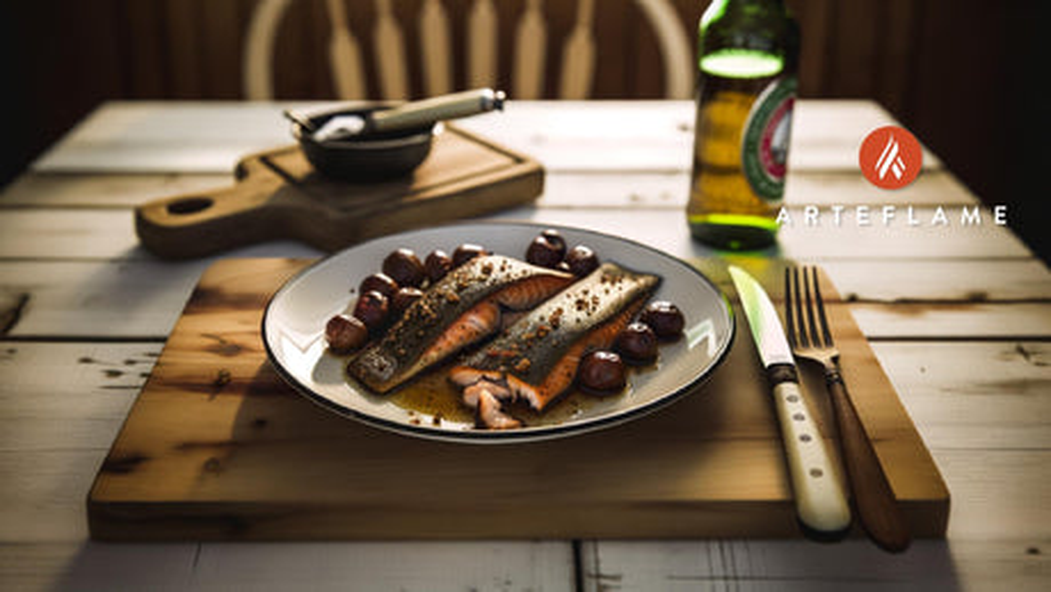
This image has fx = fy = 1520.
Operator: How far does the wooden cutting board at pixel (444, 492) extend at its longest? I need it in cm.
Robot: approximately 46.7 cm
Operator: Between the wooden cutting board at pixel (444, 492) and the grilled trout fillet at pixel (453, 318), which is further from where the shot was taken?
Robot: the grilled trout fillet
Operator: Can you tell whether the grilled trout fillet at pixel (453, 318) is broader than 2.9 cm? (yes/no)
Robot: yes
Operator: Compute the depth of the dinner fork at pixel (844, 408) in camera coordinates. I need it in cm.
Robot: approximately 89.4 cm
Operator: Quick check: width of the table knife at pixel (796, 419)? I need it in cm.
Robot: approximately 1.8 cm
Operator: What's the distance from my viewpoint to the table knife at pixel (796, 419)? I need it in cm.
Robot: approximately 86.7 cm
